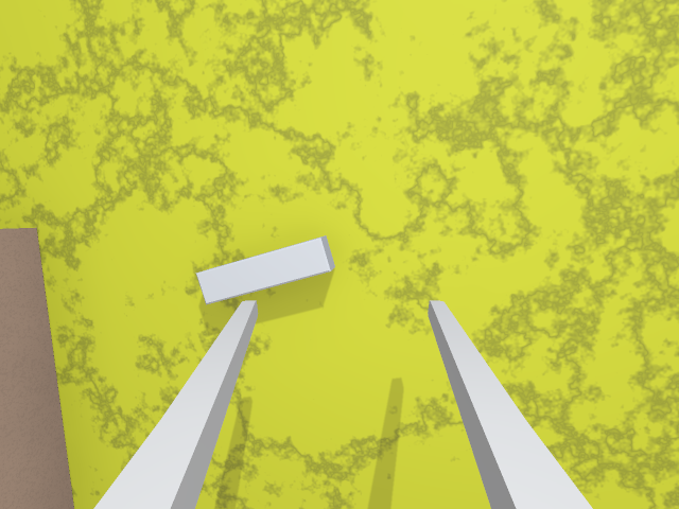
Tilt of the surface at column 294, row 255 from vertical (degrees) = 90
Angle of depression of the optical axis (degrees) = 79
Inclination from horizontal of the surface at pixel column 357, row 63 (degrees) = 0
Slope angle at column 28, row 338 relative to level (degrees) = 90
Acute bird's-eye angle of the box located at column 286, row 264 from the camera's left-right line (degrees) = 16
